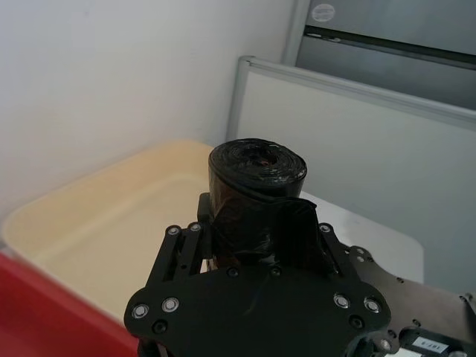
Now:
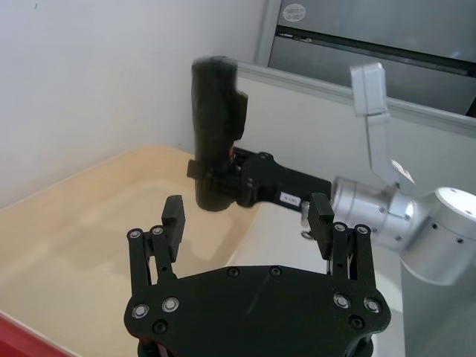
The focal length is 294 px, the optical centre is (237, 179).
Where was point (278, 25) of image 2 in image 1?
[306, 25]
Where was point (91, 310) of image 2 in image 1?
[129, 285]
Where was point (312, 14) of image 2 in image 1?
[341, 14]
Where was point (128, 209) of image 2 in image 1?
[161, 199]
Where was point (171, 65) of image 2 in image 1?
[204, 64]
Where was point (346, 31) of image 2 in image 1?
[376, 30]
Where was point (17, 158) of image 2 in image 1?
[69, 147]
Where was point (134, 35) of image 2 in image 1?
[171, 37]
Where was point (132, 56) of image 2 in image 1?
[169, 57]
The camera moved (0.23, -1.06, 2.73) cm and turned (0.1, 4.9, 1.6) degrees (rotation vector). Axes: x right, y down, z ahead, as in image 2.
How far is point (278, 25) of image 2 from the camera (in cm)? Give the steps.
Match in image 1: (306, 25)
Lens distortion: small
Corrected for the turn = (306, 25) rotated by (-0.1, -4.9, -1.6) degrees = (276, 27)
Parallax in x = 276 − 278 = -2 px, too small to triangulate
Depth by eye ≈ 76.6 cm
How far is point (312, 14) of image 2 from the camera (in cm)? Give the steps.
Match in image 1: (341, 14)
Lens distortion: small
Corrected for the turn = (341, 14) rotated by (-0.1, -4.9, -1.6) degrees = (309, 16)
Parallax in x = 309 − 312 = -3 px, too small to triangulate
Depth by eye ≈ 71.2 cm
